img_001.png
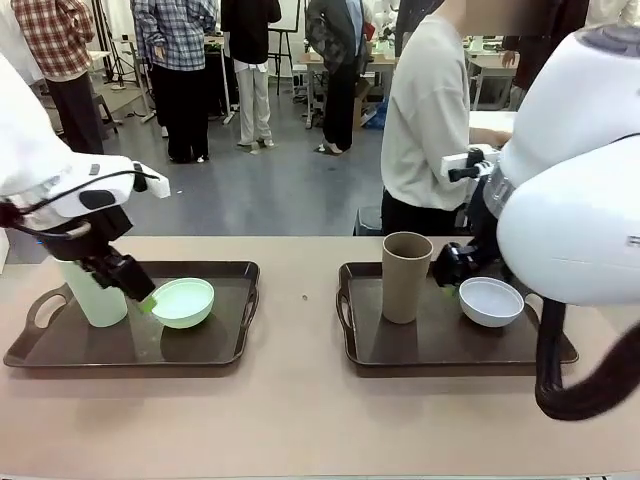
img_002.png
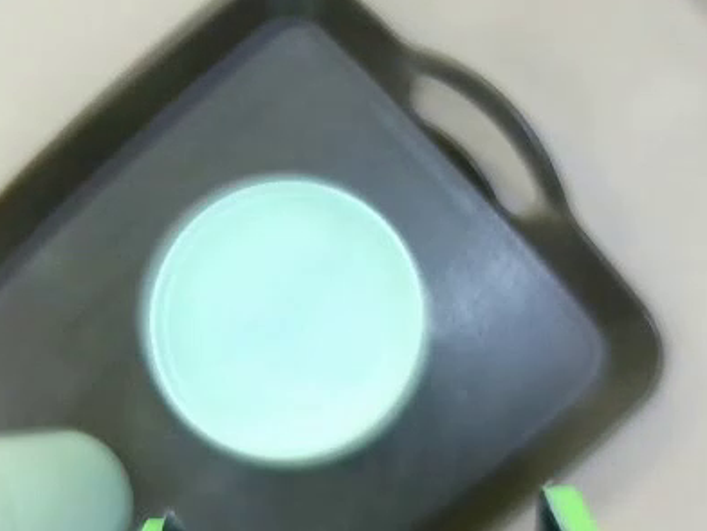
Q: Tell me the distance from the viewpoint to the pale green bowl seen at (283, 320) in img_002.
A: 10.9 inches.
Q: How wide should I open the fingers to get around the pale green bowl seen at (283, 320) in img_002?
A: 4.5 inches.
